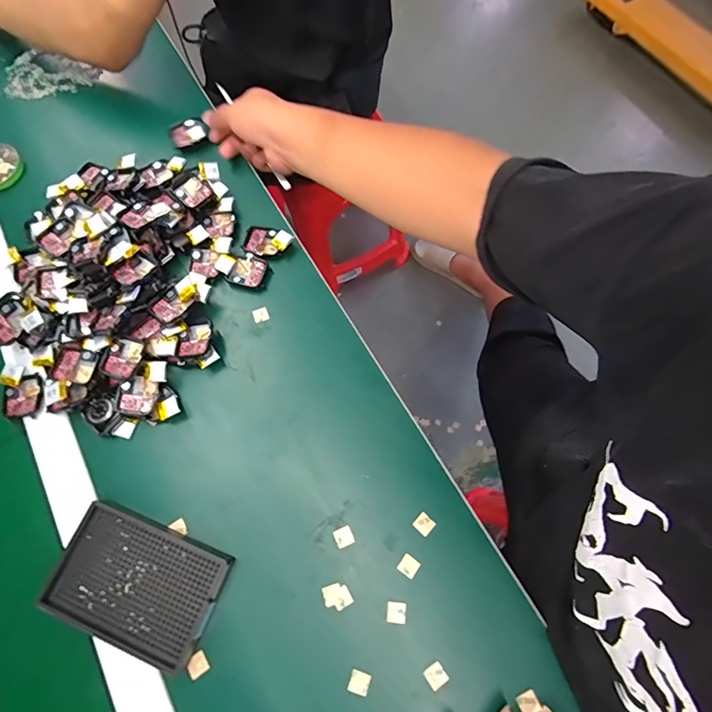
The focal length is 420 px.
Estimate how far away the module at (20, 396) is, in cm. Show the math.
Edges: (23, 376), (23, 418)
Real size ~ 4.2 cm
Size in the image = 418 - 376 = 42 px
Depth = focal length * real size / size in the image = 420 * 4.2 / 42 = 42.0 cm
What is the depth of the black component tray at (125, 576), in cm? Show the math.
Edges: (65, 549), (208, 621)
Real size ~ 13.9 cm
Size in the image = sqrt((208 - 65)**2 + (621 - 549)**2) = 160 px
Depth = focal length * real size / size in the image = 420 * 13.9 / 160 = 36.5 cm
